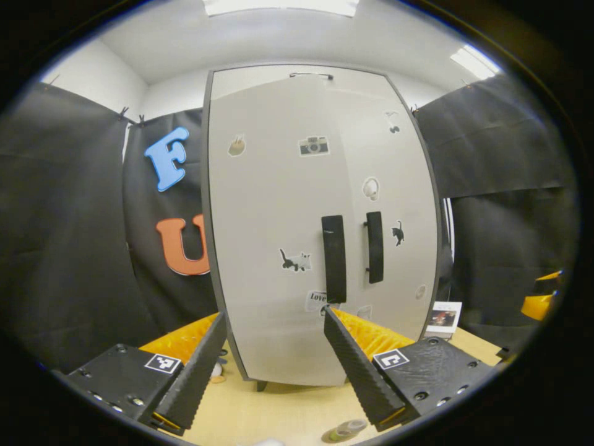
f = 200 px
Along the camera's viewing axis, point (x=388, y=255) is 335 mm out.
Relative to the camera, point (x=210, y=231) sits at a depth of 313 mm.
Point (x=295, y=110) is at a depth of 324 mm.
